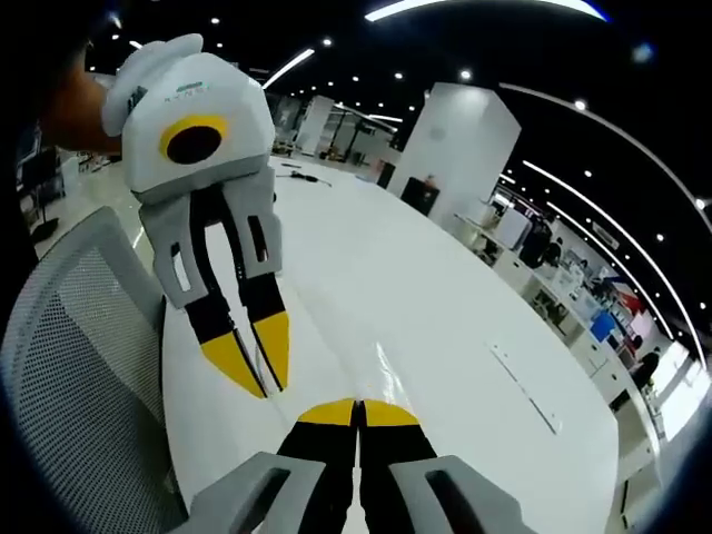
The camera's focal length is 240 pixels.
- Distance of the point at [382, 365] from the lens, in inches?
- 12.7 inches
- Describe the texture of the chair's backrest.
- fine mesh
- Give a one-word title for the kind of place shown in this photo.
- Office
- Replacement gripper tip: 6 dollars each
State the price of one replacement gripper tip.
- 6 dollars
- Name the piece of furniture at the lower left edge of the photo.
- a grey mesh chair
